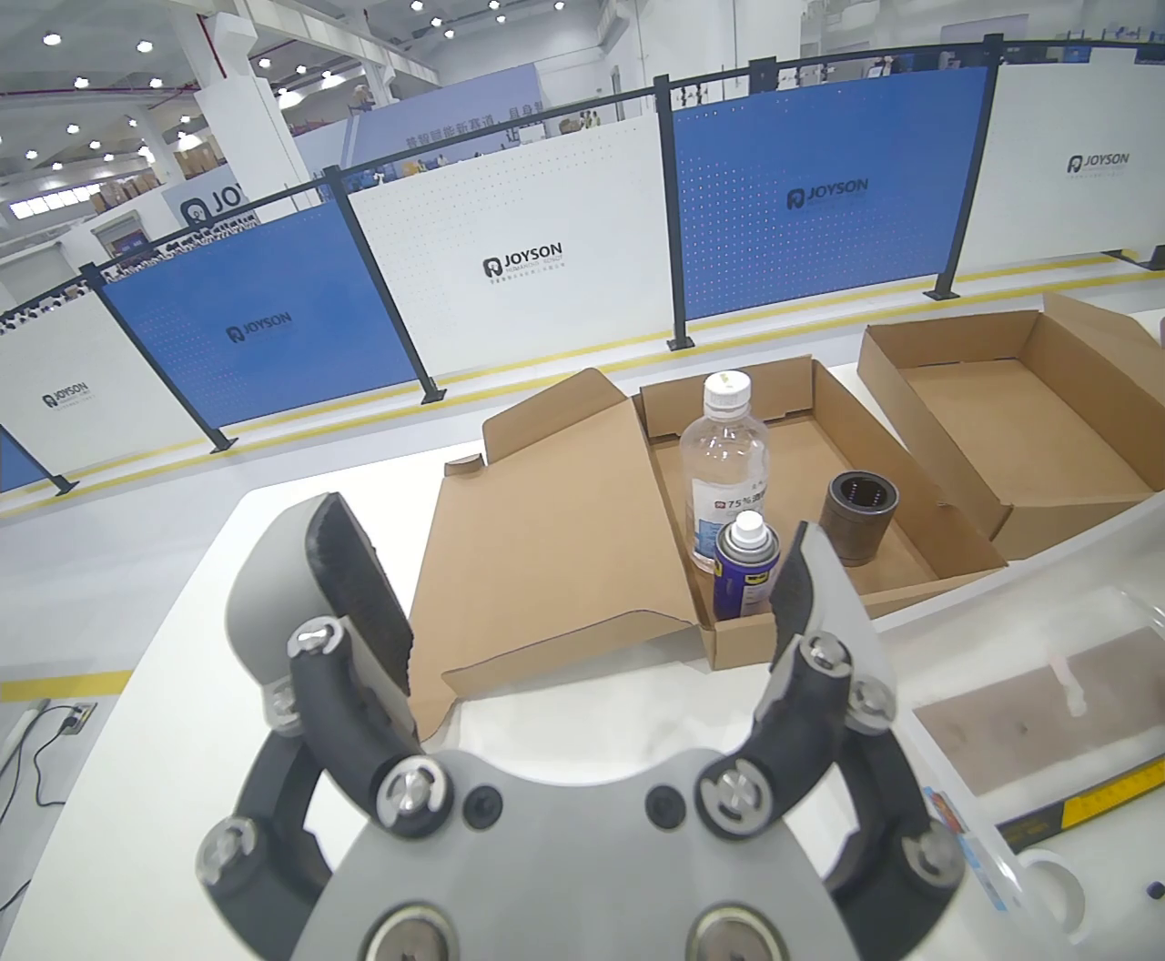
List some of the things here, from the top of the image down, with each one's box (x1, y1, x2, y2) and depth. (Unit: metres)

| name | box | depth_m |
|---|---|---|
| open cardboard box | [636, 357, 1005, 668] | 0.503 |
| open cardboard box | [410, 369, 698, 738] | 0.411 |
| clear plastic bottle | [680, 370, 769, 572] | 0.308 |
| dark metal cylinder | [820, 470, 899, 566] | 0.334 |
| blue spray can | [714, 511, 780, 621] | 0.293 |

